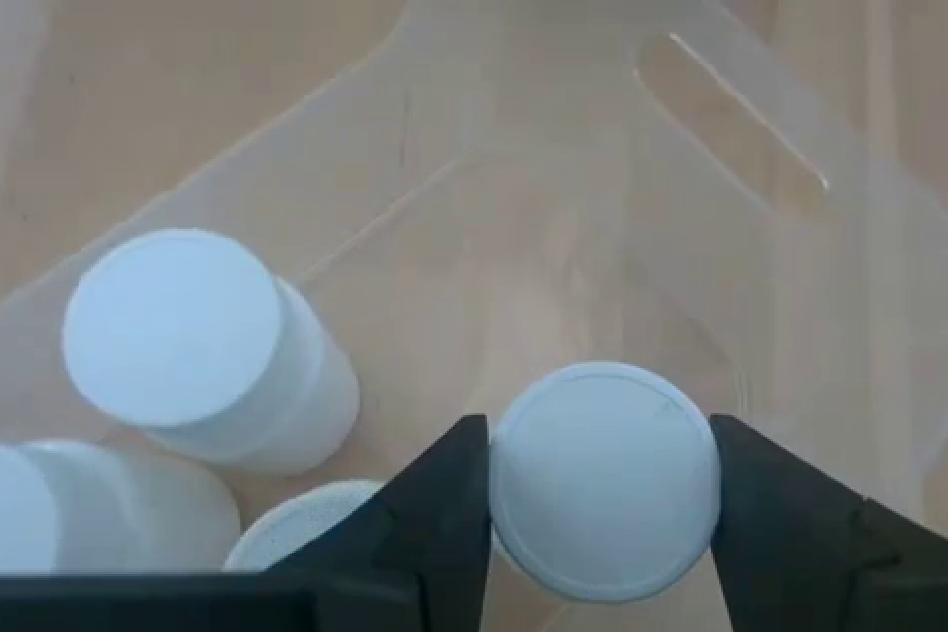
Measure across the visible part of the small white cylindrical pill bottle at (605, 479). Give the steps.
Actual span: about 3.6 cm
Opposite edges: (605, 362), (605, 601)
Span in the image = 601 - 362 = 239 px
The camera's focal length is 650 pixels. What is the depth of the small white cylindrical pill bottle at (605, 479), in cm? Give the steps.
Depth = focal length * actual span / span in the image = 650 * 3.6 / 239 = 9.8 cm
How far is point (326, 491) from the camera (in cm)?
10.8
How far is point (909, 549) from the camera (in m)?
0.07
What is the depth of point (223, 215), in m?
0.19
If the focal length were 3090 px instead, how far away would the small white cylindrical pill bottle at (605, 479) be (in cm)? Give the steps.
Depth = focal length * actual span / span in the image = 3090 * 3.6 / 239 = 46.5 cm
